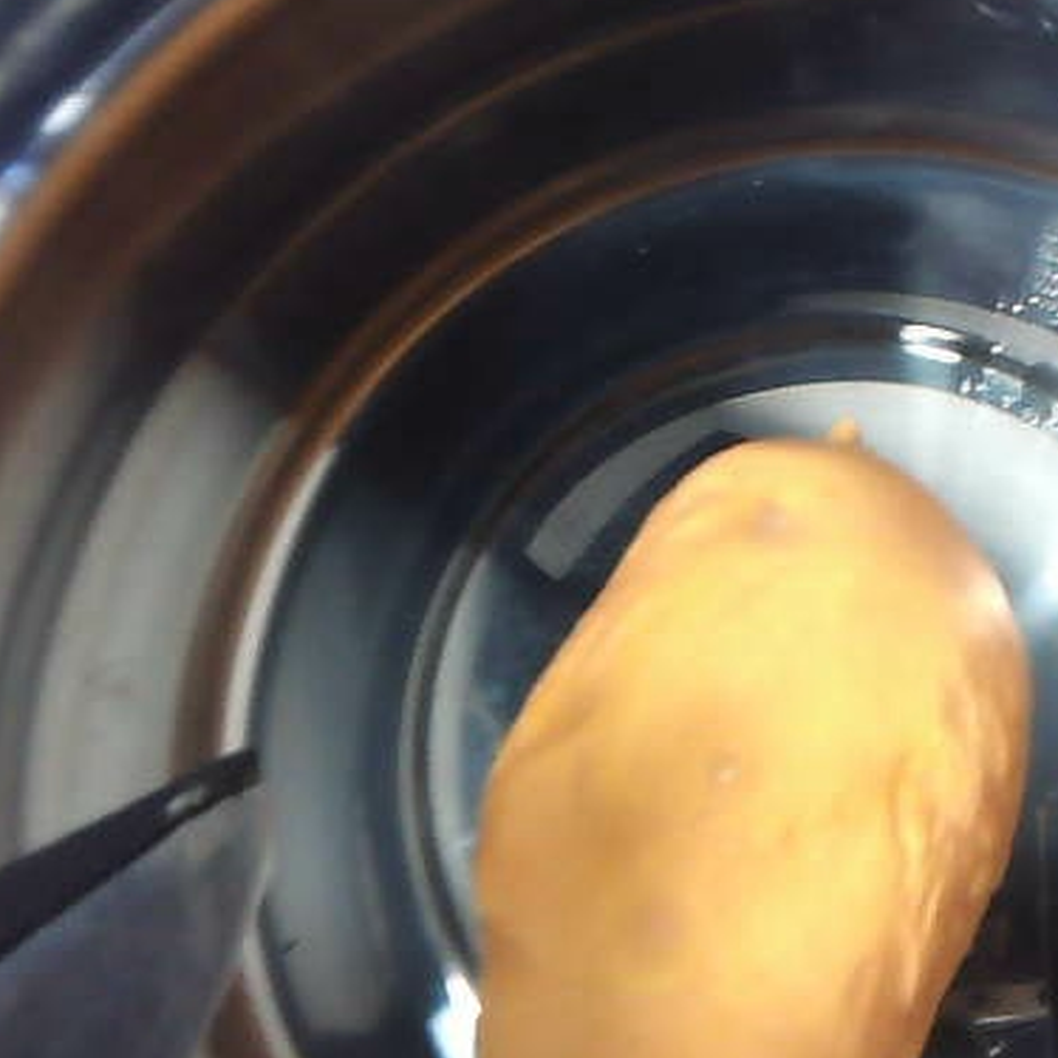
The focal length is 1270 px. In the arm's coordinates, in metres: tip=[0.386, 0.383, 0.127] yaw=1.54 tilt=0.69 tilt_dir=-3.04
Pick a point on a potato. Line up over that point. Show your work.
Potato: at (753, 799)
Going straight down, the gripper lands at: (718, 786)
Gap right in the image: about 0.004 m
Gap up in the image: about -0.002 m
Image right, in the arm's axes = (cos(yaw), sin(yaw)) = (cos(1.54), sin(1.54)) = (0.031, 1.000)
Image up, in the arm's axes = (-sin(yaw), cos(yaw)) = (-1.000, 0.031)
Move = gap right * image right + gap up * image up = 0.004 * (0.031, 1.000) + (-0.002) * (-1.000, 0.031) = (0.002, 0.004) m
Goal = tip + move = (0.386, 0.383) + (0.002, 0.004) = (0.388, 0.387) m
Length of the move = sqrt(0.002^2 + 0.004^2) = 0.004 m
Lined up before the move (within 0.02 m)? 0.004 < 0.02, so yes
